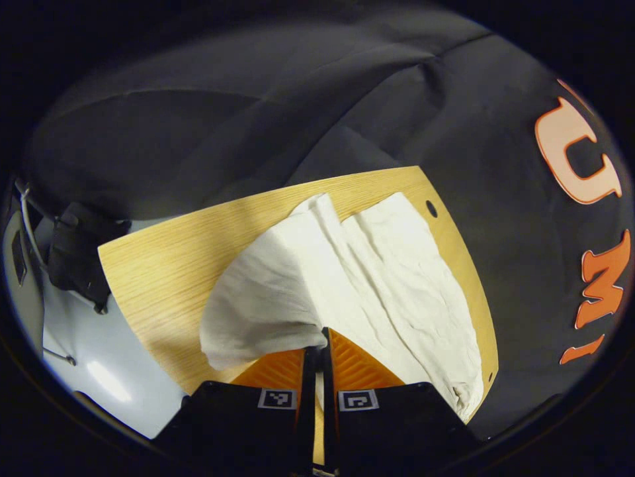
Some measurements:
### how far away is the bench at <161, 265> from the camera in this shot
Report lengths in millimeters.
It's roughly 163 mm from the lens.

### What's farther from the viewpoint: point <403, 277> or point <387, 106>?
Point <387, 106> lies farther out.

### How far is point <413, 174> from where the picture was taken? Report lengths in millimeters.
592 mm from the camera.

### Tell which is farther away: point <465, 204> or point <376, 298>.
Point <465, 204>, I'd say.

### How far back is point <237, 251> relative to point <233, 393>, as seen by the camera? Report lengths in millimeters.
156 mm more distance.

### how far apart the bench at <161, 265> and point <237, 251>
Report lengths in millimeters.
Around 84 mm.

